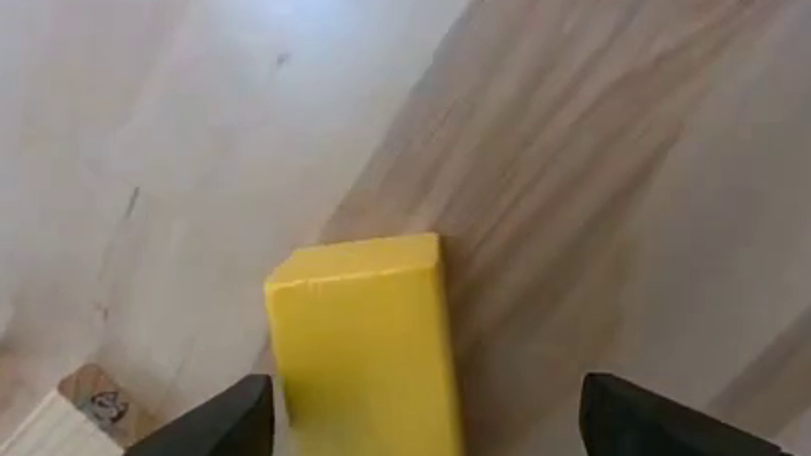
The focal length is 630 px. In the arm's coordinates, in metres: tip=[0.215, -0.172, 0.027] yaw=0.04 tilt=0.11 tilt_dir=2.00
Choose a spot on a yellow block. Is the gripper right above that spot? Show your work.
Yellow block: at (373, 408)
Where the gripper would land: (427, 406)
Offset right in the picture ≈ -0.009 m
Offset up in the picture ≈ -0.001 m
Picture right, in the arm's axes = (cos(yaw), sin(yaw)) = (cos(0.04), sin(0.04)) = (0.999, 0.040)
Picture up, in the arm's axes = (-sin(yaw), cos(yaw)) = (-0.040, 0.999)
Move = offset right · picture right + offset up · picture up = -0.009 · (0.999, 0.040) + (-0.001) · (-0.040, 0.999) = (-0.009, -0.001) m
Target = tip + move = (0.215, -0.172) + (-0.009, -0.001) = (0.206, -0.173) m
Length of the move = √((-0.009)² + (-0.001)²) = 0.009 m
Lined up (within 0.02 m)? 0.009 < 0.02, so yes
